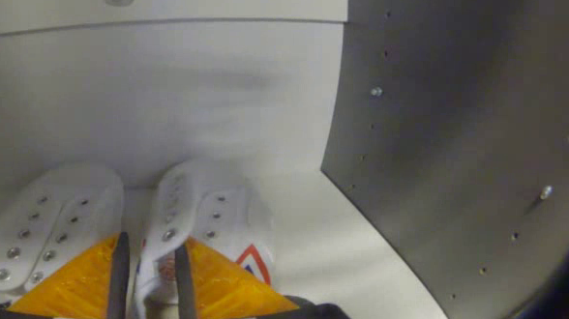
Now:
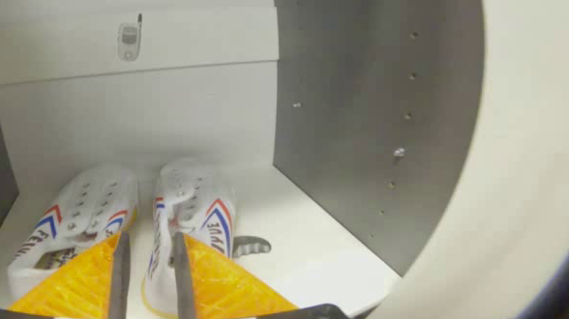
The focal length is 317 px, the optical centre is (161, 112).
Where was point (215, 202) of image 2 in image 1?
[247, 251]
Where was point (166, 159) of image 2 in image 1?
[170, 162]
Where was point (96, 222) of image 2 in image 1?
[40, 273]
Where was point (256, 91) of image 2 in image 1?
[311, 65]
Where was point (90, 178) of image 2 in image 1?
[53, 184]
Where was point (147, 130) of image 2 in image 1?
[144, 114]
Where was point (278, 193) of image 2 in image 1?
[331, 222]
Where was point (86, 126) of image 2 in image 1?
[53, 105]
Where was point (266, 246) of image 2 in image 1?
out of view
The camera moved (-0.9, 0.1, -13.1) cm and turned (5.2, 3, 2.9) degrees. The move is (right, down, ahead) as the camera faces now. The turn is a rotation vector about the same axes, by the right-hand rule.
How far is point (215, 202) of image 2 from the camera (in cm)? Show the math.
In image 1: (247, 251)
Lens distortion: too large to triangulate
Depth ≈ 27.9 cm
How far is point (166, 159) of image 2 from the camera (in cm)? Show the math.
In image 1: (170, 162)
Lens distortion: too large to triangulate
Depth ≈ 39.0 cm
